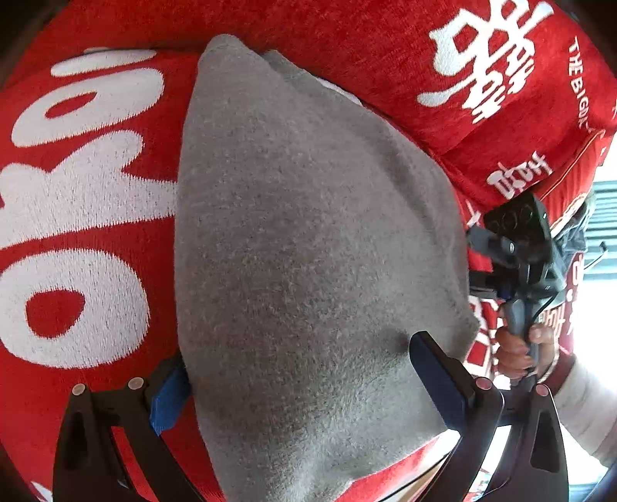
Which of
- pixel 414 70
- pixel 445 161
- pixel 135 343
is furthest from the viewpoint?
pixel 445 161

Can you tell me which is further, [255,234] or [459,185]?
[459,185]

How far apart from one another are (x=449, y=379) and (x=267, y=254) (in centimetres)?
8.4

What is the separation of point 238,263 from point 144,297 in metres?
0.052

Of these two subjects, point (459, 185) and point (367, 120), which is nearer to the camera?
point (367, 120)

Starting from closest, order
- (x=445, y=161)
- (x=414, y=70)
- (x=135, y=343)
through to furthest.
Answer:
1. (x=135, y=343)
2. (x=414, y=70)
3. (x=445, y=161)

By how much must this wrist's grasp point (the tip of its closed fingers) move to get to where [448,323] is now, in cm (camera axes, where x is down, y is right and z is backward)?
(1.0, 9.9, -1.4)

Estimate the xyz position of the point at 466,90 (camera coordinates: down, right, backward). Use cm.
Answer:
(-17.5, 16.0, -15.6)

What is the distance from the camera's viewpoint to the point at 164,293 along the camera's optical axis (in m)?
0.095

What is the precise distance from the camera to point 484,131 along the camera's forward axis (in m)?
0.232

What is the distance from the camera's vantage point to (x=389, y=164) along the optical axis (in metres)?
0.153

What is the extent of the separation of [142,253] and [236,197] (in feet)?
0.176

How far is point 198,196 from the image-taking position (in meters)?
0.088

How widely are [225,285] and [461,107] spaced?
0.291m

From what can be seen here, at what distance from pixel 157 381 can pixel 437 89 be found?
0.972 ft

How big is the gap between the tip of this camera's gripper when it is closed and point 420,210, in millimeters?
111

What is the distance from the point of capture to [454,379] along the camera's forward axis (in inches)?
2.64

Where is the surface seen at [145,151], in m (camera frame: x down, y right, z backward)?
(-0.060, -0.090, -0.097)

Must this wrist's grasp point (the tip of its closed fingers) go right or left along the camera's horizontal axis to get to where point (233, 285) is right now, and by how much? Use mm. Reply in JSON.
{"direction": "left", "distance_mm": 28}

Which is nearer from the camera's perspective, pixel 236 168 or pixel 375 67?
pixel 236 168

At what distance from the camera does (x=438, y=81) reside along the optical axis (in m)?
0.152

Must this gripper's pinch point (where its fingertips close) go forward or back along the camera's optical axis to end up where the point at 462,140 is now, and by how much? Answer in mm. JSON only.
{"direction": "forward", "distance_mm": 133}

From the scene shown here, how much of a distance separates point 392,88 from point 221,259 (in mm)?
223

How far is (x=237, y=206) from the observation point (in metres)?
0.089

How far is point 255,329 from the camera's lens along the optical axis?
82 mm

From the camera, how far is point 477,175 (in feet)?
1.007

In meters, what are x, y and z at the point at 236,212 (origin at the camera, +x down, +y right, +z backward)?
(-0.019, -0.029, -0.088)
